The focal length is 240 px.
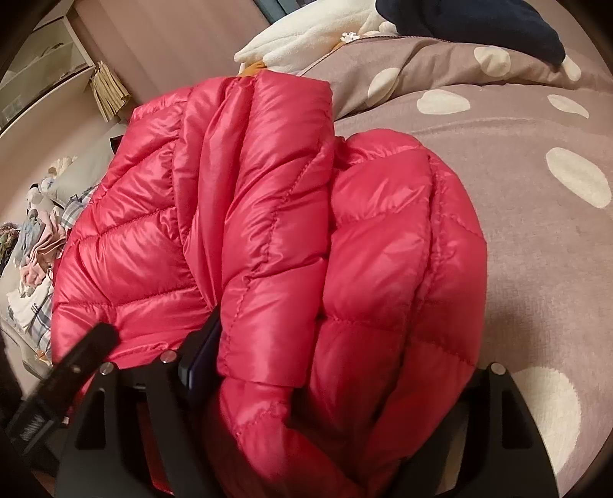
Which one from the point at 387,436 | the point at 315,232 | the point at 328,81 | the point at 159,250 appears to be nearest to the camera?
the point at 387,436

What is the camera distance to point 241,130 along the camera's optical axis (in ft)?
0.267

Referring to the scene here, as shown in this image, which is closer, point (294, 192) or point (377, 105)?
point (294, 192)

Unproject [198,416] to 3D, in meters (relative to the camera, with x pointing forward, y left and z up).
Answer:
(0.054, 0.034, -0.053)

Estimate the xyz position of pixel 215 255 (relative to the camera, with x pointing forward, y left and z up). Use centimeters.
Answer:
(8.8, 3.6, -0.2)

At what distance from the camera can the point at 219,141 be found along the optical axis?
81mm

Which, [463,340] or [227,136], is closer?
[463,340]

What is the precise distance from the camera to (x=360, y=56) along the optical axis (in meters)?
0.198

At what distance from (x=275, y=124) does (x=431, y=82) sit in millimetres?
252

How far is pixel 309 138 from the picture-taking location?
0.075 meters

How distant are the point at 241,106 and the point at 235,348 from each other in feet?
0.295

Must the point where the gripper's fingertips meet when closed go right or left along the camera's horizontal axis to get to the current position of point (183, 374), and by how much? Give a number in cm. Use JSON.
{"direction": "left", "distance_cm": 3.9}

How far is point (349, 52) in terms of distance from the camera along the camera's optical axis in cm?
19.9

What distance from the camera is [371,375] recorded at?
5.1 centimetres

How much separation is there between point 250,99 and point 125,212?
0.331ft

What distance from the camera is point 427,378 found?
0.046 m

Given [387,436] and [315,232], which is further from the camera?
[315,232]

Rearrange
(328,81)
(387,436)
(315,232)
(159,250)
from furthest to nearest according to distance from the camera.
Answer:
(328,81), (159,250), (315,232), (387,436)

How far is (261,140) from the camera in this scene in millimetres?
75

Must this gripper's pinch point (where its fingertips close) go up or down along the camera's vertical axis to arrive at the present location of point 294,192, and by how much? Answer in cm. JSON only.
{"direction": "up", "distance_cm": 5.4}

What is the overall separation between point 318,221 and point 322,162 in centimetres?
2.2

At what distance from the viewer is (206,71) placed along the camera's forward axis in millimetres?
916

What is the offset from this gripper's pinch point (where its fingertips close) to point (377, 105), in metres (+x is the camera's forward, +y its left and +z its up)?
(0.104, -0.082, 0.208)

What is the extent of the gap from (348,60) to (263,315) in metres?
0.281

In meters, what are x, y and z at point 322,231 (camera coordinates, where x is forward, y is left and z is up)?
(0.072, -0.005, 0.005)

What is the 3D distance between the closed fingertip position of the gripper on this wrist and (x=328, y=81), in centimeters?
24.9

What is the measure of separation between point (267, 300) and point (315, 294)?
0.014 m
